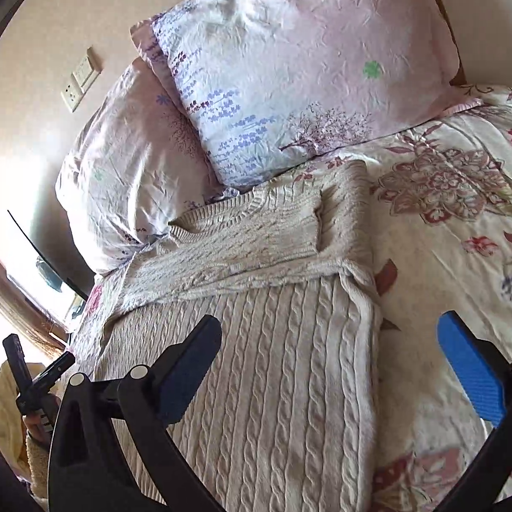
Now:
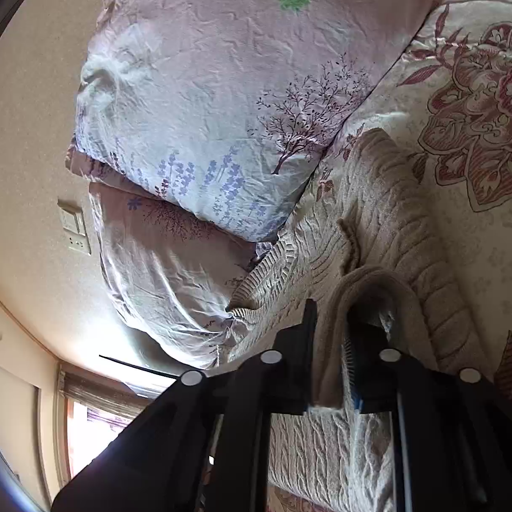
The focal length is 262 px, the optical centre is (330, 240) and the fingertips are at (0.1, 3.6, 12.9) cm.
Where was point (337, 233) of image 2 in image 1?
[315, 195]
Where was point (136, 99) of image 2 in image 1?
[242, 41]
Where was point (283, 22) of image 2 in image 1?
[357, 77]
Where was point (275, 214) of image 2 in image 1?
[256, 175]
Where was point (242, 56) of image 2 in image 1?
[323, 77]
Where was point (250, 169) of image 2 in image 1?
[270, 137]
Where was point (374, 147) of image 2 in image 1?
[357, 167]
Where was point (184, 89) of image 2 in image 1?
[279, 65]
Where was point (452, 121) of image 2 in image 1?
[401, 178]
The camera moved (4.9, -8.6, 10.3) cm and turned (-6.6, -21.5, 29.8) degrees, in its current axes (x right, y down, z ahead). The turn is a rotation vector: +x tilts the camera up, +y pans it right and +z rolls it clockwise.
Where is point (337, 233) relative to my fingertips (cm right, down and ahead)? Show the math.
In image 1: (315, 195)
Lens distortion: small
Without the rotation = (315, 195) rotated by (6.6, 21.5, -29.8) degrees = (382, 150)
Disparity in y = 150 − 233 = -83 px
Pixels from centre = 150 − 240 = -90 px
Depth = (focal length × move down − pixels from centre × move ahead) / disparity = (262 × (-8.6) − (-90) × 10.3) / (-83) = (-2253.2 − (-927)) / (-83) = -1326.2 / (-83) = 16.0 cm
Right of the camera = (x − centre x) × depth / focal length = (337 − 330) × 16.0 / 262 = 0.4 cm
Down from the camera = (y − centre y) × depth / focal length = (233 − 240) × 16.0 / 262 = -0.4 cm
From the fingertips = (right, down, depth) − fingertips = (0.4, -0.4, 16.0) − (0.1, 3.6, 12.9) = (0.3, -4.0, 3.1) cm
Is that point where the fingertips would close? no
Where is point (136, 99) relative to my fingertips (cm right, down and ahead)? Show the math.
In image 1: (242, 41)
Lens distortion: too large to triangulate
Depth ≈ 17.8 cm
Right of the camera ≈ -19.3 cm
Down from the camera ≈ -14.1 cm
From the fingertips = (right, down, depth) − fingertips = (-19.3, -14.1, 17.8) − (0.1, 3.6, 12.9) = (-19.4, -17.7, 4.9) cm
Is that point where the fingertips would close? no
